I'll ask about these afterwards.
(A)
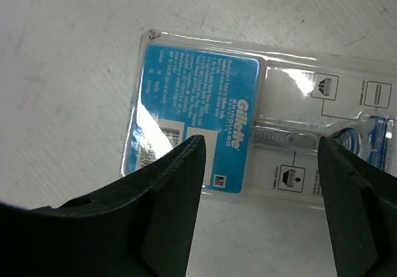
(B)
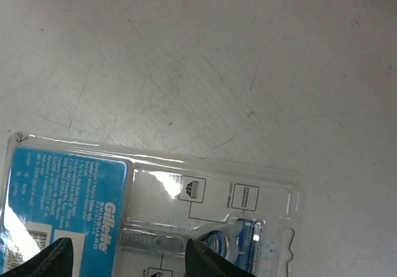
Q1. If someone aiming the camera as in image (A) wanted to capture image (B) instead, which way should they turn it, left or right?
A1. right

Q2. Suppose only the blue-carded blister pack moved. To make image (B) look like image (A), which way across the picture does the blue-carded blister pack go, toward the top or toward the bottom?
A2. toward the top

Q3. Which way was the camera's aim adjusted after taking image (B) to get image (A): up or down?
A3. down

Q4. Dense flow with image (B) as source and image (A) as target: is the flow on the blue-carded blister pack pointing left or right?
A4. right

